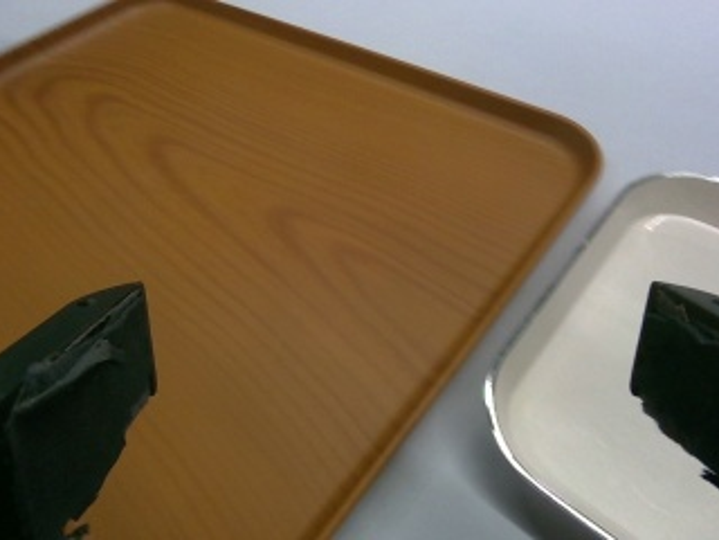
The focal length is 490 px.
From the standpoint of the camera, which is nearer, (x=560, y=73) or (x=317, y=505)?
(x=317, y=505)

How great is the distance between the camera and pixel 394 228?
21.9 centimetres

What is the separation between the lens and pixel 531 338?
0.574 feet

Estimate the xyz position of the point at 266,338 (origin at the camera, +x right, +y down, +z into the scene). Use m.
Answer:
(-0.036, 0.027, 0.190)

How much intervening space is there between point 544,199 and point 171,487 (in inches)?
7.48

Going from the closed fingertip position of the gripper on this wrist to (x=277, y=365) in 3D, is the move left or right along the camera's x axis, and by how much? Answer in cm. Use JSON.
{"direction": "left", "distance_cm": 3.7}

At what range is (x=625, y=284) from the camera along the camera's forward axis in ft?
0.637

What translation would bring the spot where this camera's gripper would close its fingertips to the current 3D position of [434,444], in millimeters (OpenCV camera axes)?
(18, 51, 49)

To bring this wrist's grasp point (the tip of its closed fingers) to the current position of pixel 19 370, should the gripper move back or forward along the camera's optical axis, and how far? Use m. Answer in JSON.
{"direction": "back", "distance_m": 0.054}

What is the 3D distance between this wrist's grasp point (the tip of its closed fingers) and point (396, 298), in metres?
0.085

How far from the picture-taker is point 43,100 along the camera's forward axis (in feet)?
1.024

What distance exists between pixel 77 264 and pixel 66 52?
0.706ft

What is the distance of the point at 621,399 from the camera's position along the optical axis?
167 millimetres

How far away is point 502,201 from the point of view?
8.80 inches

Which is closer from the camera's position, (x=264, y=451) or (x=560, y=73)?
(x=264, y=451)

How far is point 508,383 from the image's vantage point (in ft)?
0.555

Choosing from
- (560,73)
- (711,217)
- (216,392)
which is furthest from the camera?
(560,73)

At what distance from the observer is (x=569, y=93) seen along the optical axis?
0.895 feet

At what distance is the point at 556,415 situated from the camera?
0.165m

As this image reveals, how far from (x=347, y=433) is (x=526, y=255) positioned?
0.103m

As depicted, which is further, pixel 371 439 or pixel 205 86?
pixel 205 86

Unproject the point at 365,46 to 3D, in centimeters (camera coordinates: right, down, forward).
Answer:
(0.4, -14.8, 32.2)

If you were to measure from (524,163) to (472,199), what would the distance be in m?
0.036

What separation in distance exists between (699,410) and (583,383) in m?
0.099

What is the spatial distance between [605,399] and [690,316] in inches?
4.04

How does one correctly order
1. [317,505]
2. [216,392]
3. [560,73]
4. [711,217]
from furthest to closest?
[560,73]
[711,217]
[216,392]
[317,505]

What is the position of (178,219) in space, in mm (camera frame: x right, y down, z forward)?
(-88, -25, 235)
